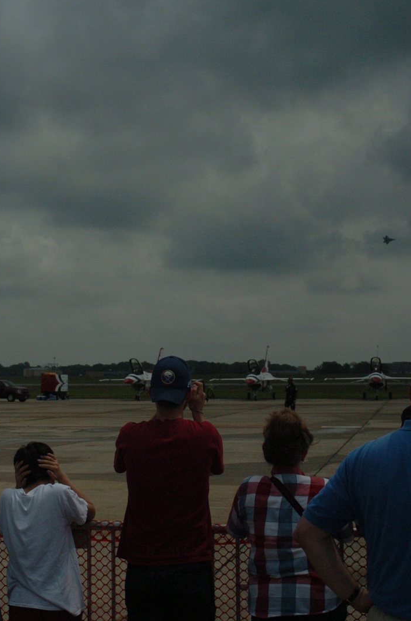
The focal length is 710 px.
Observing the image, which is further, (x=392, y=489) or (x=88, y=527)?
(x=88, y=527)

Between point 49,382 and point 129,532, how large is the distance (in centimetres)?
5744

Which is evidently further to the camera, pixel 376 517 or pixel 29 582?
pixel 29 582

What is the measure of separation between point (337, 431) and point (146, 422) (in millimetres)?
21674

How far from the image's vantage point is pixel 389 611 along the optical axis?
252cm

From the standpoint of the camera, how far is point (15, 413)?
3814 centimetres

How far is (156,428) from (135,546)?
1.90 ft

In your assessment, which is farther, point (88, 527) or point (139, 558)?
point (88, 527)

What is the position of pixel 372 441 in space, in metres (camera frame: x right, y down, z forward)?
(0.63, 0.50, 2.71)

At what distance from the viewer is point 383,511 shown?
2.57 meters

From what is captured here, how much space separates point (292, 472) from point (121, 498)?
7987mm

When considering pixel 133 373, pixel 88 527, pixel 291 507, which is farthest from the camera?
pixel 133 373

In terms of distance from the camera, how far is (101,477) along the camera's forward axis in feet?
44.0

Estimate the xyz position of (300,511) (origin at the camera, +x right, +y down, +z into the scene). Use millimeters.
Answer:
(446, 953, 3401)

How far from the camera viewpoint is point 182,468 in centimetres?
349

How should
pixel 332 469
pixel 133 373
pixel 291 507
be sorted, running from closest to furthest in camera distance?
pixel 291 507 < pixel 332 469 < pixel 133 373

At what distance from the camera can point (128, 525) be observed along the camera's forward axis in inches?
143

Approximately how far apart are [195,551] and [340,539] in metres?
0.70

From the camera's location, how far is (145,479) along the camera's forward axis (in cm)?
350

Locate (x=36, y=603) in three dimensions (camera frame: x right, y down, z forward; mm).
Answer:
(-890, 1543, 3744)

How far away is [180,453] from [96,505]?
7233 mm

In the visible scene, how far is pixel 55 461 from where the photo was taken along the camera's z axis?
13.1 feet

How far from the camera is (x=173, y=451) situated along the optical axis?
350 cm
